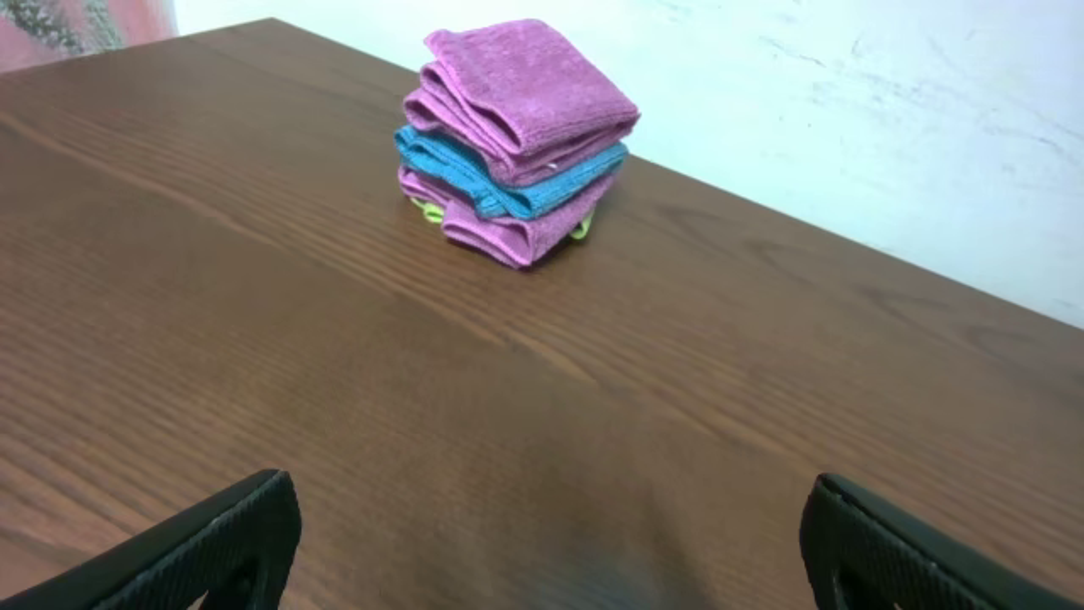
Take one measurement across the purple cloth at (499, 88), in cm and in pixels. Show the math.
True size ≈ 13.7 cm
Opposite edges: (426, 39), (596, 153)
Apparent size = √((596 − 426)² + (153 − 39)²) = 205 px
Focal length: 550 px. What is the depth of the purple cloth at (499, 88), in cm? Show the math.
Distance = focal length × true size ÷ apparent size = 550 × 13.7 ÷ 205 = 36.8 cm
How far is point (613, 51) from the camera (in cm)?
58.9
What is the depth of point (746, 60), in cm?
55.3
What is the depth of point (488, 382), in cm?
31.3
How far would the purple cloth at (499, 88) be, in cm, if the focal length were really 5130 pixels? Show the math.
Distance = focal length × true size ÷ apparent size = 5130 × 13.7 ÷ 205 = 342.8 cm
